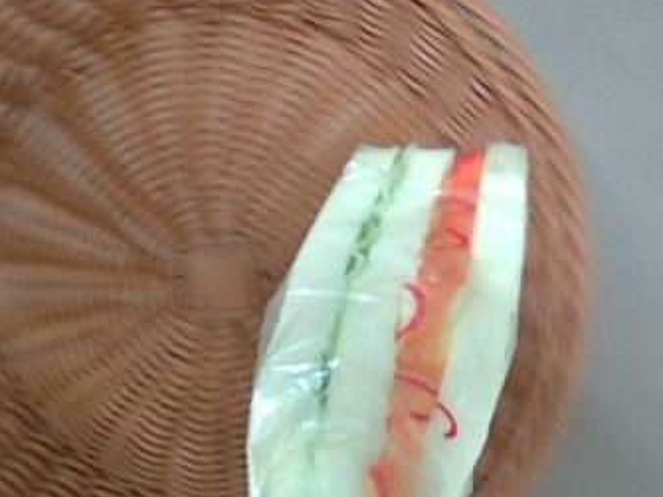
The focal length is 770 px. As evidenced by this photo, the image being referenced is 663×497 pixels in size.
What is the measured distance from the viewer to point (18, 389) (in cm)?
34.9

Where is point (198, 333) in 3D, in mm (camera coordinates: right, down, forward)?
(-57, 37, 339)

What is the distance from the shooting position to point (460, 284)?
15.4 centimetres

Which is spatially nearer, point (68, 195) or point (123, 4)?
point (123, 4)

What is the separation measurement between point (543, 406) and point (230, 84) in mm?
180

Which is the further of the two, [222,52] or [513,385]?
[222,52]

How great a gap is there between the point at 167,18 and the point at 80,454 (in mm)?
191

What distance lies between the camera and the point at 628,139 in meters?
0.312

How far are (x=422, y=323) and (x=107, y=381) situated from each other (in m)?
0.232

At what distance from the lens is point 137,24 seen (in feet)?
1.072

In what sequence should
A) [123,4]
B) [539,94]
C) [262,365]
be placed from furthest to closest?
1. [123,4]
2. [539,94]
3. [262,365]

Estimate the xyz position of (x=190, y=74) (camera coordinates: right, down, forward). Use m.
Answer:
(-0.057, -0.071, 0.329)

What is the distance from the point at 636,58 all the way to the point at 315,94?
0.132 m

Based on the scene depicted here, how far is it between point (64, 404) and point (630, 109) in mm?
275

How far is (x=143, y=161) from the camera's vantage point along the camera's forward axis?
336 mm

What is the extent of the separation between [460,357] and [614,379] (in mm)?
206

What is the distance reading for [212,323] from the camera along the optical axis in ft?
1.109

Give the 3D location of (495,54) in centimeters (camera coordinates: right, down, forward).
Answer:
(5.7, -6.7, 26.6)

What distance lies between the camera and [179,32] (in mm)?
326

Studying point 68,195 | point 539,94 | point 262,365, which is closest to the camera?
point 262,365

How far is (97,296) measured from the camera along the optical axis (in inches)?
13.54

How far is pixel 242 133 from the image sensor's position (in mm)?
328

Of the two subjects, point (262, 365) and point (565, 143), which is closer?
point (262, 365)
